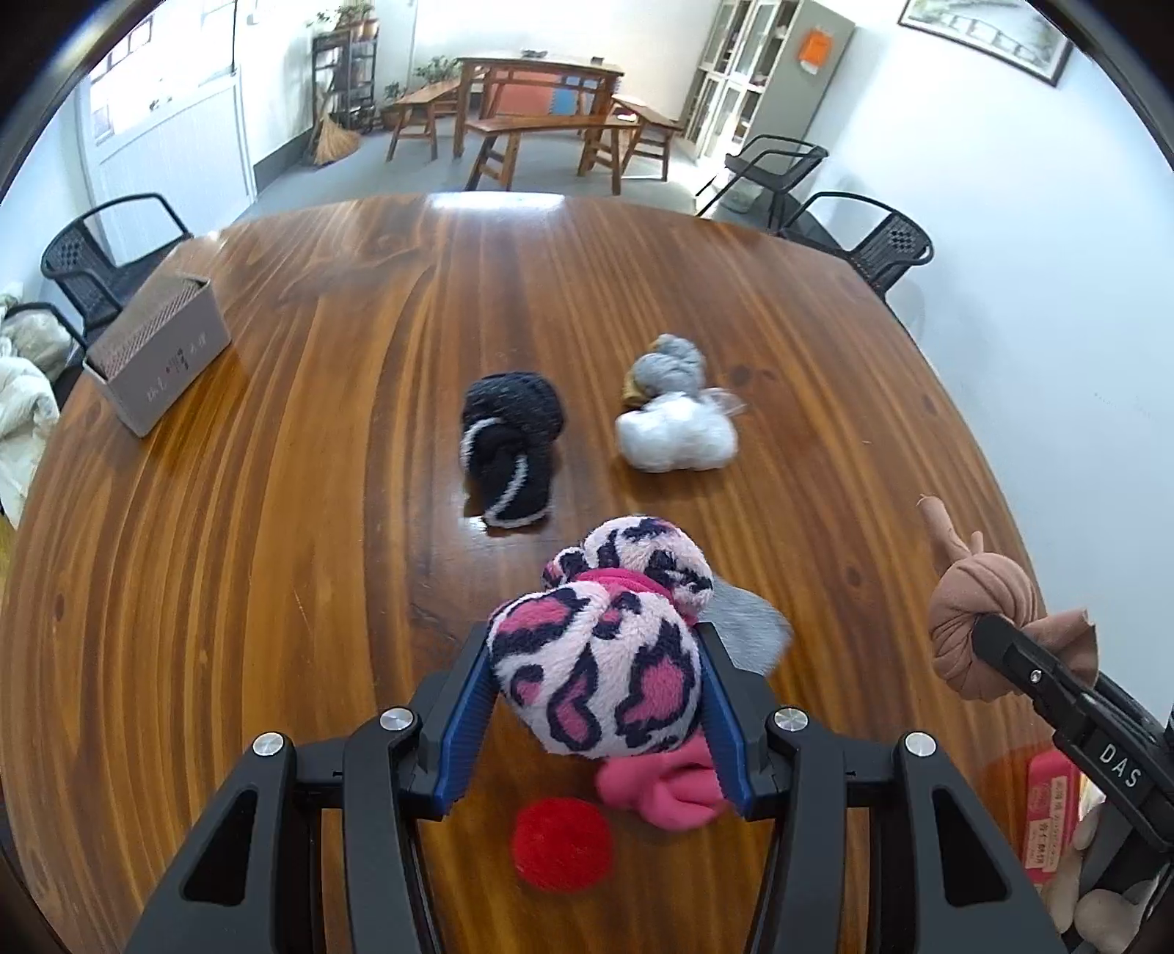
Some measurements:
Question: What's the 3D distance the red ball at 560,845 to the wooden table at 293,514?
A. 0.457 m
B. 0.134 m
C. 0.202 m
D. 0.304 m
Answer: C.

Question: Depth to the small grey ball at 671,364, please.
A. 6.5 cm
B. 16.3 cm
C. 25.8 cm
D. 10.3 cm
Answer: C.

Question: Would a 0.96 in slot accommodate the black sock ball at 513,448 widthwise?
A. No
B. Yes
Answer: A.

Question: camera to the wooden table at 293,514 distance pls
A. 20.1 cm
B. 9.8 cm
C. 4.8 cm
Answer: A.

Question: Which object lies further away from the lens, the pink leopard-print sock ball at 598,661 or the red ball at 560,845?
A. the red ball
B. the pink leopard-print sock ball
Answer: A.

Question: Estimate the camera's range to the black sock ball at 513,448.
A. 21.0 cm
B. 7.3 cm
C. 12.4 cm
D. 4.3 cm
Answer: A.

